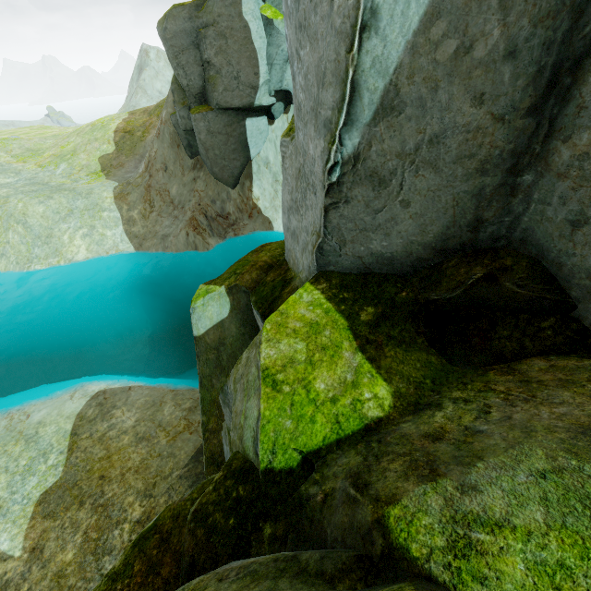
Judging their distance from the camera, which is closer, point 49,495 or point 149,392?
point 49,495

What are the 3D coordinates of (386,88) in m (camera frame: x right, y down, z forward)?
(0.93, -2.12, 3.02)

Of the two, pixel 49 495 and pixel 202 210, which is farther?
pixel 202 210

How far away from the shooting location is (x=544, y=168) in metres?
3.12

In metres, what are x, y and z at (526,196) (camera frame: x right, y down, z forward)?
(2.64, -1.13, 3.38)

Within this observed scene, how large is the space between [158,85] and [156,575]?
74373 mm

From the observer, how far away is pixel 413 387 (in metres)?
3.45

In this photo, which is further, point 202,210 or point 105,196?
point 105,196

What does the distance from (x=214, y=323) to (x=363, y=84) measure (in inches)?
270

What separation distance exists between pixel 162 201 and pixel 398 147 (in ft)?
78.1

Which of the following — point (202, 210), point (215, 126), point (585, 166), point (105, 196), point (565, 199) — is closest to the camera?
point (585, 166)

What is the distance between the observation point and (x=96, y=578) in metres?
7.65

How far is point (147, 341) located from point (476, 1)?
23.1 m

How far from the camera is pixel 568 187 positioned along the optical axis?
9.72 feet

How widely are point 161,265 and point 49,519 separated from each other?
53.4 ft

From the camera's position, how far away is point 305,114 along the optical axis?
434 cm

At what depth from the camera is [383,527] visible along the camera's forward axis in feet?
6.22

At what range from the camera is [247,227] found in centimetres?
2309

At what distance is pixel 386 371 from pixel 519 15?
357 centimetres

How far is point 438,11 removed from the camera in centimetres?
257

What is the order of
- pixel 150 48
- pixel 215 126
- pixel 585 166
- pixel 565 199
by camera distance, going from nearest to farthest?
pixel 585 166, pixel 565 199, pixel 215 126, pixel 150 48

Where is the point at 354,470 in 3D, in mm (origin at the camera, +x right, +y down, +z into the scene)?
(519, 1548, 2613)

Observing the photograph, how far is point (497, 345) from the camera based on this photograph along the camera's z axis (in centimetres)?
338
